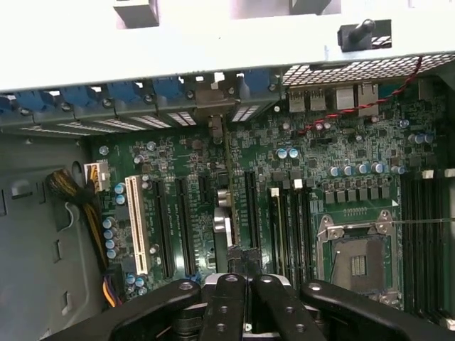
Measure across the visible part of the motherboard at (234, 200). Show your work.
Physical size ≈ 27.6 cm
Endpoints: (101, 204), (401, 197)
Size in pixels = √((401 − 101)² + (204 − 197)²) = 300 px
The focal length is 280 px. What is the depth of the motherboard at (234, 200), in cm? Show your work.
Distance from the camera = focal length × physical size ÷ size in pixels = 280 × 27.6 ÷ 300 = 25.8 cm
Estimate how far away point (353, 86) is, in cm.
22.2
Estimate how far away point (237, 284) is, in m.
0.105
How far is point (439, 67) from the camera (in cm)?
19.3
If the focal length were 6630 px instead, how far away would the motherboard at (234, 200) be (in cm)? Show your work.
Distance from the camera = focal length × physical size ÷ size in pixels = 6630 × 27.6 ÷ 300 = 610.0 cm
